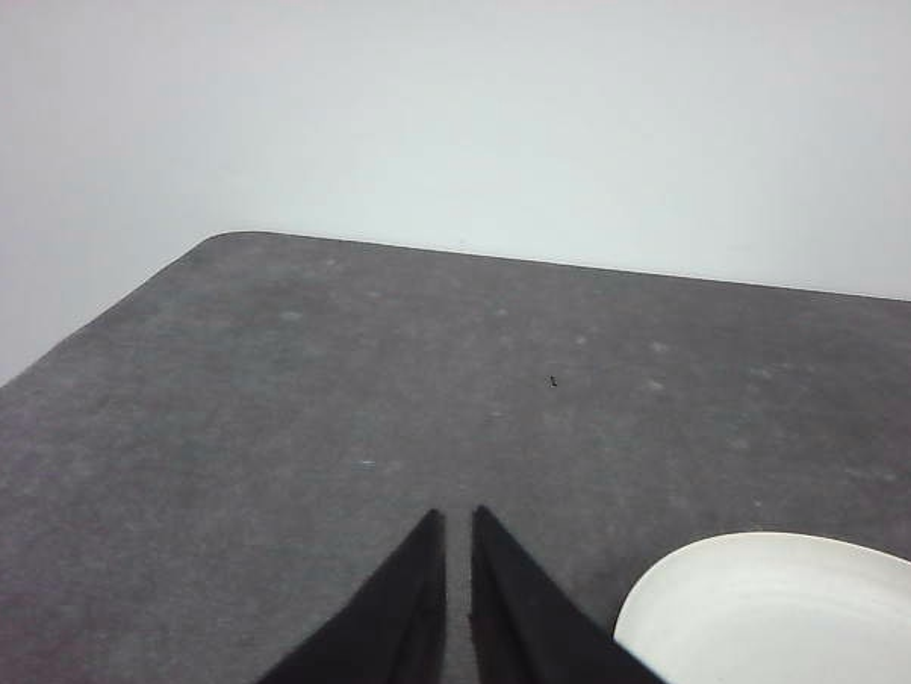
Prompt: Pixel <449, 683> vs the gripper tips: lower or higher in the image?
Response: Lower

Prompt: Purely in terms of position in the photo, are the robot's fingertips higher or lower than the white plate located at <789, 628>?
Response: Higher

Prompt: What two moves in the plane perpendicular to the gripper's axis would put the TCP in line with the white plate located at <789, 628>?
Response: 5.7 in right and 5.8 in down

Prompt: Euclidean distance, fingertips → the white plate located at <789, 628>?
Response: Approx. 9.9 in

